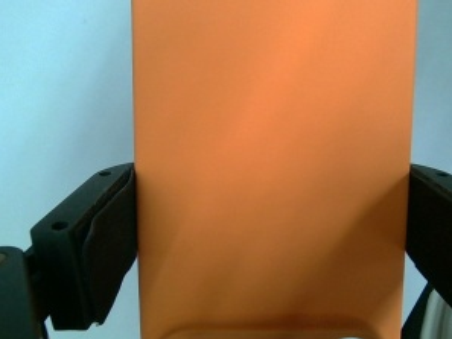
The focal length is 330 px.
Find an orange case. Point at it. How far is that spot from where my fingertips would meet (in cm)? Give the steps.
Where the fingertips would meet: pixel (277, 188), depth: about 11.2 cm
Orange case: pixel (273, 79), depth: about 8.0 cm
Ahead = object depth - fingertip depth = 8.0 - 11.2 = -3.2 cm
Right of the fingertips: about -0.4 cm
Down from the fingertips: about -2.7 cm
Distance = sqrt(ahead^2 + right^2 + down^2) = sqrt((-3.2)^2 + (-0.4)^2 + (-2.7)^2) = 4.2 cm
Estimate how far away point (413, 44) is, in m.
0.081
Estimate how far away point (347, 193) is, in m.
0.084
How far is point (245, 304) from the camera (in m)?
0.085
